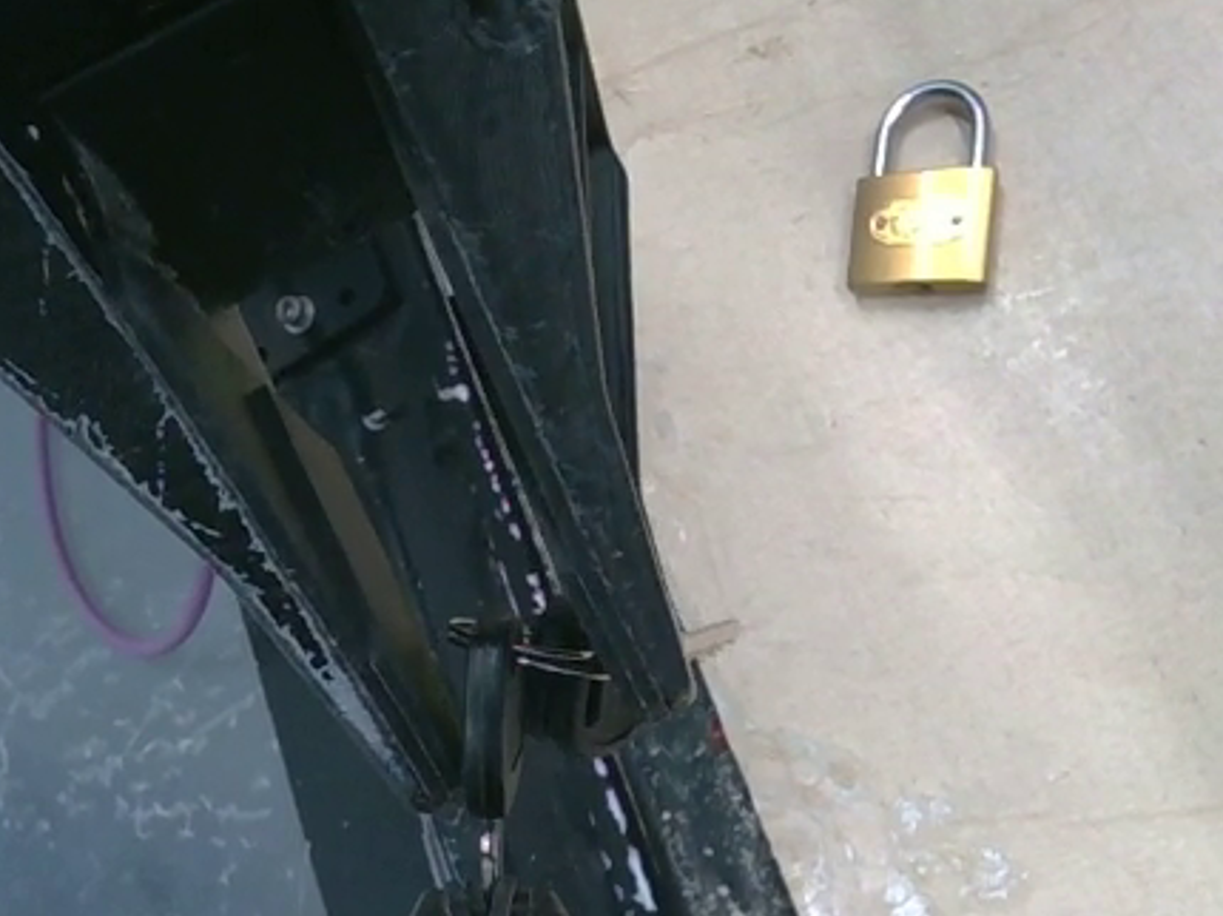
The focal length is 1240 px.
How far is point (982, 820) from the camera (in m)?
0.322
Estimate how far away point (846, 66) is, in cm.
35.4
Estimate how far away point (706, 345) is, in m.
0.370
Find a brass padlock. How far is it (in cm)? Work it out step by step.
Location: (920, 234)
Edge pixels: (859, 183), (992, 195)
Size in pixels = sqrt((992 - 859)^2 + (195 - 183)^2) = 134 px
Real size ≈ 3.5 cm
Depth = focal length * real size / size in pixels = 1240 * 3.5 / 134 = 32.4 cm
